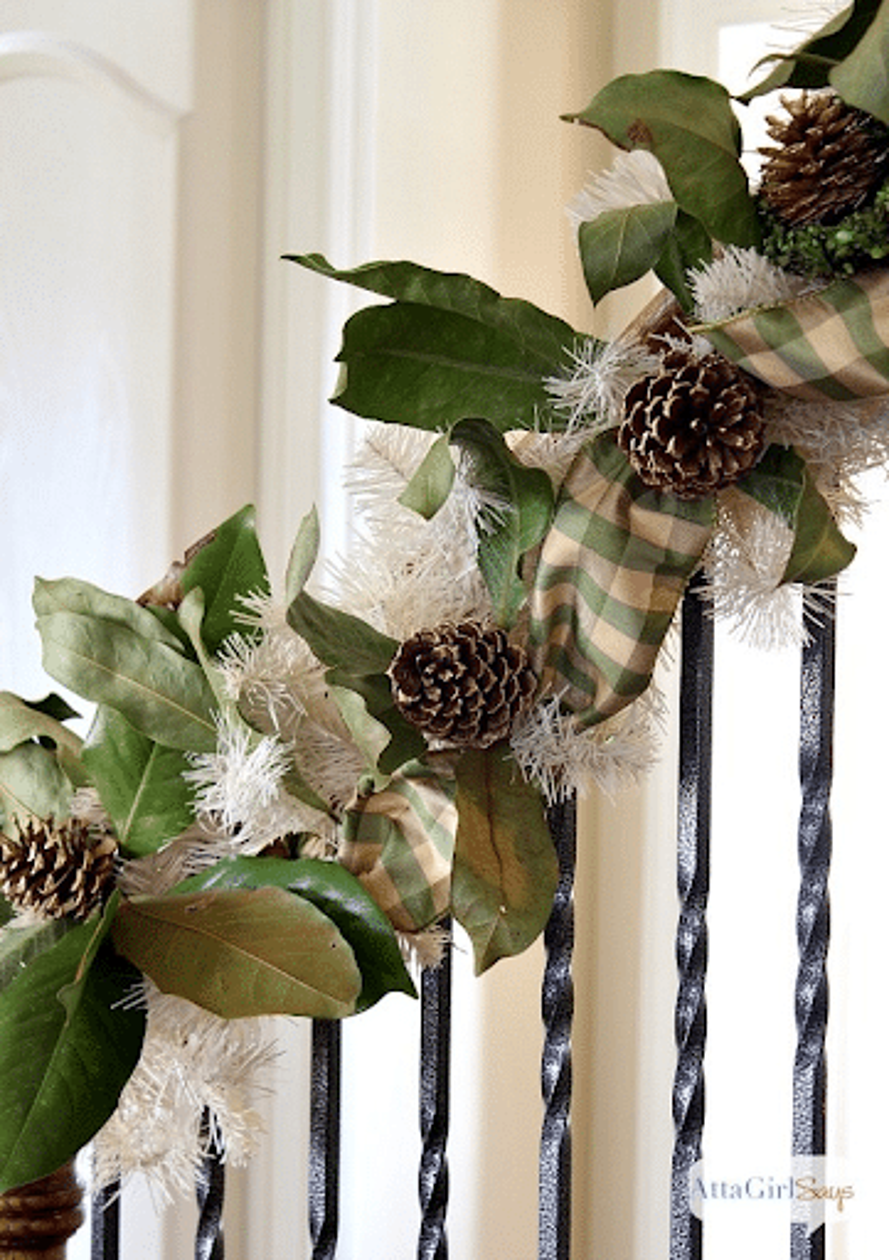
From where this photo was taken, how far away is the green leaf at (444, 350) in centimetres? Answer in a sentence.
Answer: The green leaf at (444, 350) sits about 116.9 cm away.
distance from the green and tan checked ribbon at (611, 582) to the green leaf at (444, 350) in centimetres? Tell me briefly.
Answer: Looks like 13.4 cm.
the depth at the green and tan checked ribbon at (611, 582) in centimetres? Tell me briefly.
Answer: Somewhere near 115.5 cm.
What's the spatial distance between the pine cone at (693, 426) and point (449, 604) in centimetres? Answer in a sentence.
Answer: It's about 16.1 cm.
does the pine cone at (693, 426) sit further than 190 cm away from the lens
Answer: No
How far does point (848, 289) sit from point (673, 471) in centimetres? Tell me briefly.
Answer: 11.2 cm
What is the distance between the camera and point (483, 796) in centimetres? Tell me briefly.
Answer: 118.4 cm or so.
